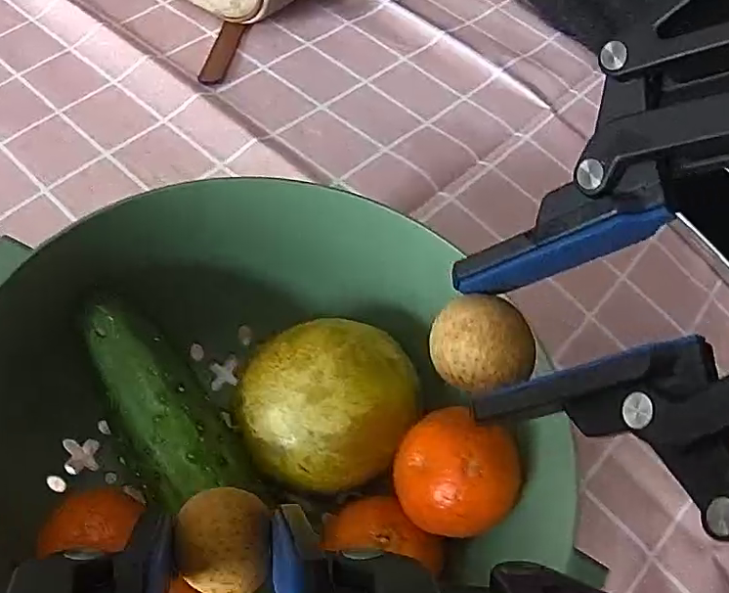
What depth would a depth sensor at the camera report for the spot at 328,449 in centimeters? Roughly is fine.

24cm

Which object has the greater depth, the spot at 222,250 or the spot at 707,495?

the spot at 222,250

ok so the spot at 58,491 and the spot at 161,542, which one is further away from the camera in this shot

the spot at 58,491

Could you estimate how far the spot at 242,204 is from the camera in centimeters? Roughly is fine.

26cm

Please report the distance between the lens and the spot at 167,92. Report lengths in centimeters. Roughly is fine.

38cm

